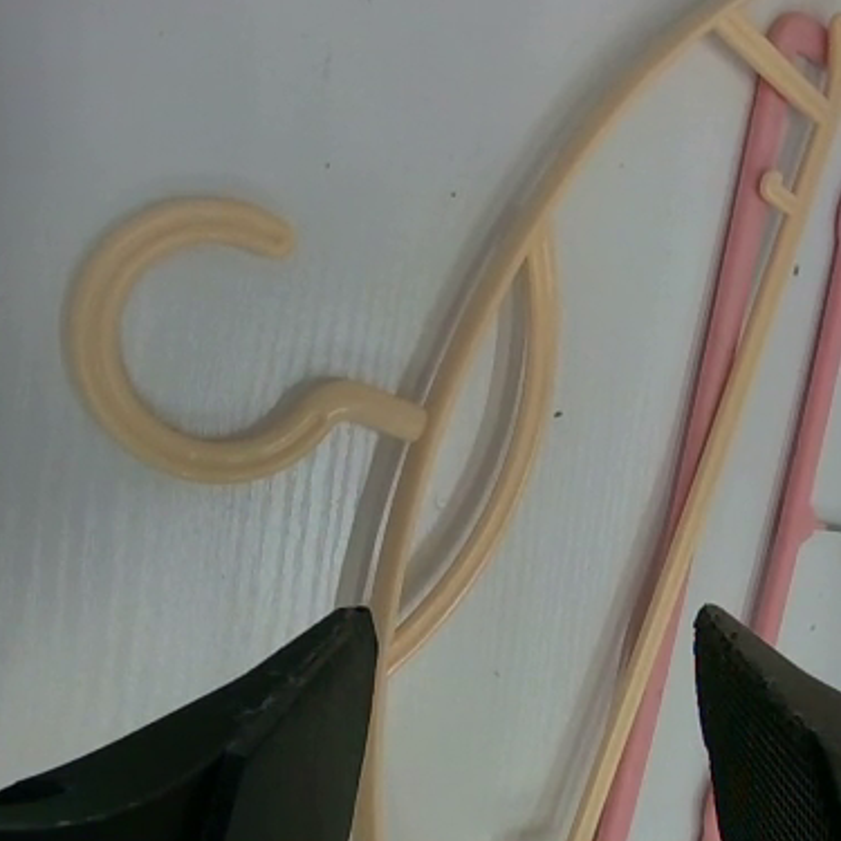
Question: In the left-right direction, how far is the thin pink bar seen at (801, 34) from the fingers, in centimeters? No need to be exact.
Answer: Roughly 9 centimeters right for the thin pink bar seen at (801, 34).

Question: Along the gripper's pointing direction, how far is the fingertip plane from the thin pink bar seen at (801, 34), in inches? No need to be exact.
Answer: About 9 inches along the axis.

